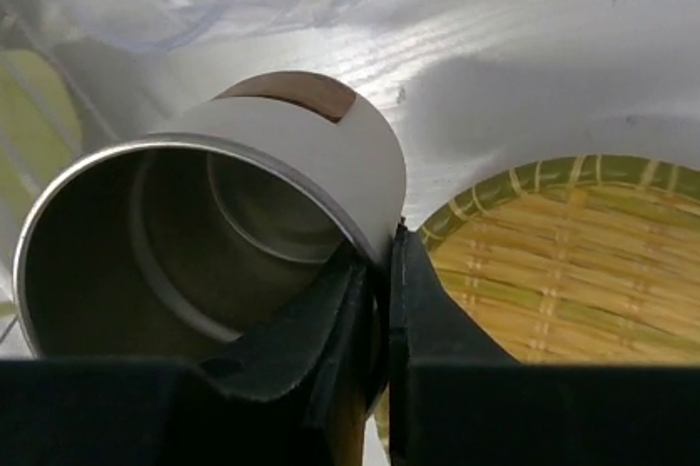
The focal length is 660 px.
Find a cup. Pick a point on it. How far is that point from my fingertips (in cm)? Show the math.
Where the fingertips would meet: at (383, 245), depth ≈ 14.9 cm
Cup: at (177, 234), depth ≈ 17.2 cm
Ahead = object depth - fingertip depth = 17.2 - 14.9 = 2.3 cm
Right of the fingertips ≈ -5.5 cm
Down from the fingertips ≈ 0.0 cm
Total distance = √(ahead² + right² + down²) = √(2.3² + (-5.5)² + 0.0²) = 6.0 cm
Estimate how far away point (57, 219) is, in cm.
13.4
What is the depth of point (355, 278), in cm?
11.1
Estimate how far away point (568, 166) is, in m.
0.21
